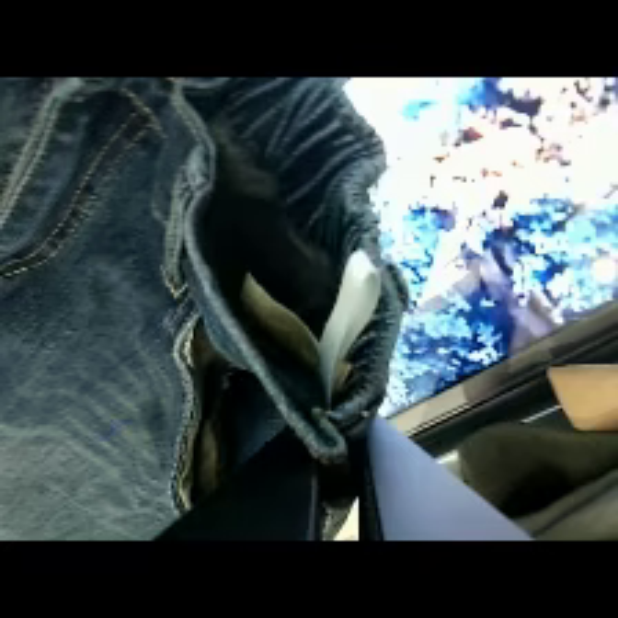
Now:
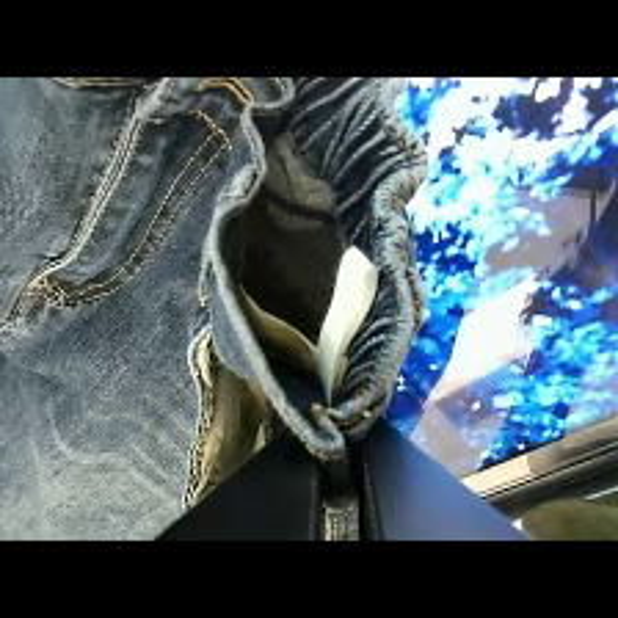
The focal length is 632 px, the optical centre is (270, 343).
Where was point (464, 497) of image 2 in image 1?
on the gripper
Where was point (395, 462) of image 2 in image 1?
on the gripper
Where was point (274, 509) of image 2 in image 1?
on the gripper
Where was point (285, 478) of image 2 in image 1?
on the gripper
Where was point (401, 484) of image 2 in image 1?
on the gripper
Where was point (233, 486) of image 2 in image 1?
on the gripper
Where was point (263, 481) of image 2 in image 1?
on the gripper
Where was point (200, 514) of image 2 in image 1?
on the gripper
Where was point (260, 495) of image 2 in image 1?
on the gripper
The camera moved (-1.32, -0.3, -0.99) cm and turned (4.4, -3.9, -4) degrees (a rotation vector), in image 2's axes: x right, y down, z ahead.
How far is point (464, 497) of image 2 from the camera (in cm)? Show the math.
Match in image 1: it moves with the camera, so can't triangulate
Depth by eye ~ 11.2 cm
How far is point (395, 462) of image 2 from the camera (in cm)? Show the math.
Match in image 1: it moves with the camera, so can't triangulate
Depth by eye ~ 12.6 cm
